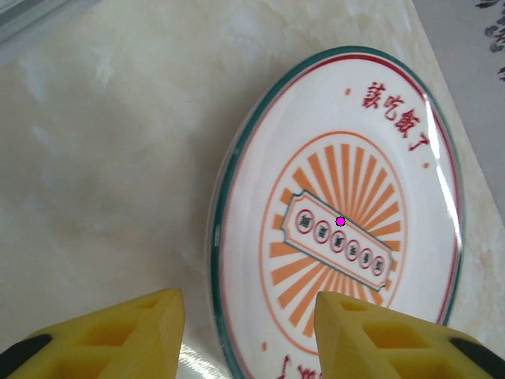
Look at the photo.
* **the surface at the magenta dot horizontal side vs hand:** right
